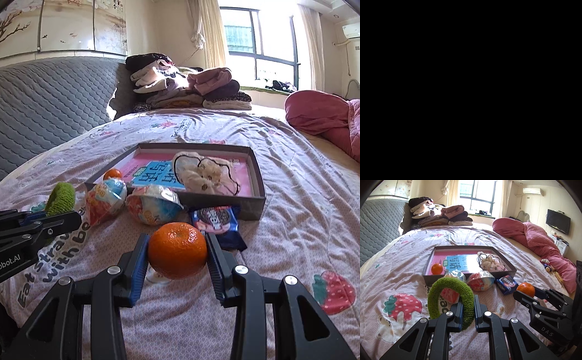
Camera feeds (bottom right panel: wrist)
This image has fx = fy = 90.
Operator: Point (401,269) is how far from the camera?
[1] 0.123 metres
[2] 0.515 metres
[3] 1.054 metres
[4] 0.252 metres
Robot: 4
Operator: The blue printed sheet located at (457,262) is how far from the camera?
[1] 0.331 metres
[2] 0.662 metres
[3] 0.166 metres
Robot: 1
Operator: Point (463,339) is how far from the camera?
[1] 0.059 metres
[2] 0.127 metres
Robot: 2
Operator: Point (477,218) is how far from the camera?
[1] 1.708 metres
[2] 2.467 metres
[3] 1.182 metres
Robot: 2
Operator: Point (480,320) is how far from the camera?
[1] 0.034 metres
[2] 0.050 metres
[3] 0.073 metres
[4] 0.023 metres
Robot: 3
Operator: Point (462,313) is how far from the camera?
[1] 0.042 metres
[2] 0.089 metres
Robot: 2
